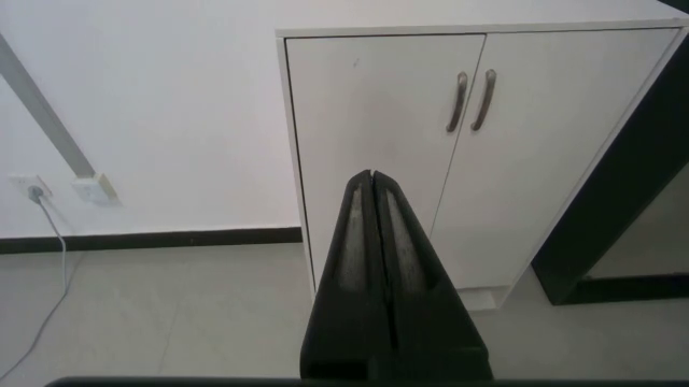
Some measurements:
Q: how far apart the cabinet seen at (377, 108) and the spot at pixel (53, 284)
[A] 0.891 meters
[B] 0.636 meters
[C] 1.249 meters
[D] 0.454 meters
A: [C]
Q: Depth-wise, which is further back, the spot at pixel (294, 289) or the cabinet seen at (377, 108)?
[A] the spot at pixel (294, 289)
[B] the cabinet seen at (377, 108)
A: [A]
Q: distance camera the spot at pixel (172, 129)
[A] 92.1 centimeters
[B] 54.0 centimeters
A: [A]
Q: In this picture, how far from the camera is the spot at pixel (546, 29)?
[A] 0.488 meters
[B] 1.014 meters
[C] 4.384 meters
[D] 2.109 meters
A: [A]
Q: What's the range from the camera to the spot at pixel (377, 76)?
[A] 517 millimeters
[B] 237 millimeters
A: [A]
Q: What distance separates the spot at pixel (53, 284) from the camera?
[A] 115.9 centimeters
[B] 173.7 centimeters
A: [A]
